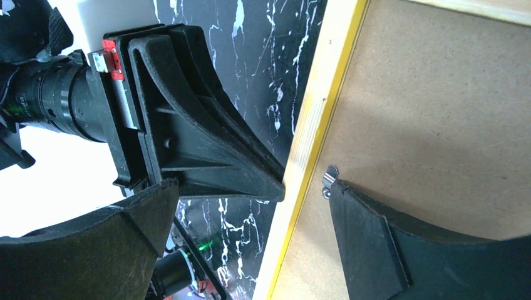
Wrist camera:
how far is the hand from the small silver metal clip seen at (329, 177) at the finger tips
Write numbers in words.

Forty-four millimetres

